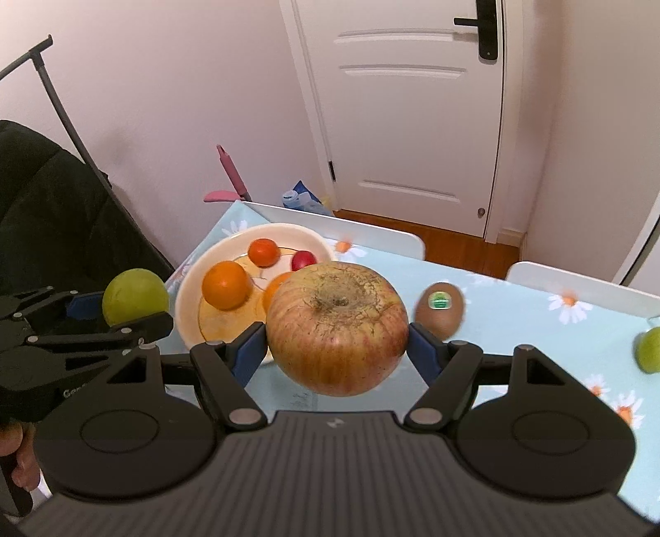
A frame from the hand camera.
**Question:** How far does the camera sit from point column 351, row 185? Measure in m. Answer in JSON.
**Answer:** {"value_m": 1.521}

**Question:** Estimate the true distance between point column 100, row 146 and point column 234, row 170. Measure in m. Answer in JSON.
**Answer:** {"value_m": 0.396}

**Question:** Distance of point column 276, row 397 from the lens? Measure in m. Answer in JSON.
**Answer:** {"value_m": 0.277}

**Question:** What's the extra depth of point column 100, row 146 beyond point column 546, row 368? Measure in m. Answer in JSON.
**Answer:** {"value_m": 0.496}

**Question:** Who's closer to the camera, point column 383, row 299 or point column 387, row 264? Answer in JSON.
**Answer:** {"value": "point column 383, row 299"}

